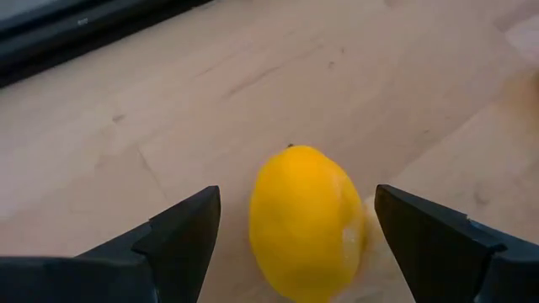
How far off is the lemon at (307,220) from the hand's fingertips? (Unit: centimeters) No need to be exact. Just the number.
1
